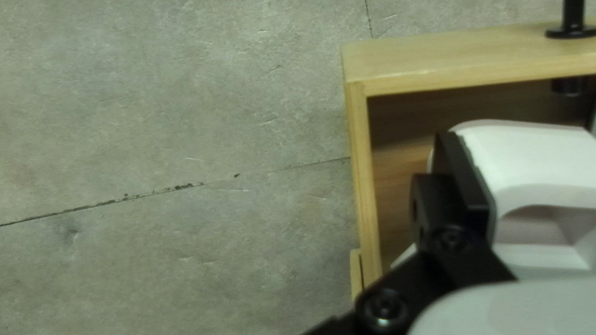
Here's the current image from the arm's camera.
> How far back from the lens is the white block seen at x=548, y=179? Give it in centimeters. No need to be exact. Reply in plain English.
The camera is separated from the white block seen at x=548, y=179 by 15 cm.
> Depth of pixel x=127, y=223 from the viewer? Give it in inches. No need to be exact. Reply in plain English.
Measured from the camera, pixel x=127, y=223 is 14 in away.
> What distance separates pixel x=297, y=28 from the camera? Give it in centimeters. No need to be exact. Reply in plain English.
From where the picture was taken, pixel x=297, y=28 is about 30 cm away.
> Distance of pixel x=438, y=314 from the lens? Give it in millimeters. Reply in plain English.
The distance between the lens and pixel x=438, y=314 is 78 mm.
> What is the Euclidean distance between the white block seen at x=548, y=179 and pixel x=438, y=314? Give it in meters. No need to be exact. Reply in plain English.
The distance separating the white block seen at x=548, y=179 and pixel x=438, y=314 is roughly 0.09 m.
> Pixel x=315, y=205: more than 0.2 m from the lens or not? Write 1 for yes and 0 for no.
1
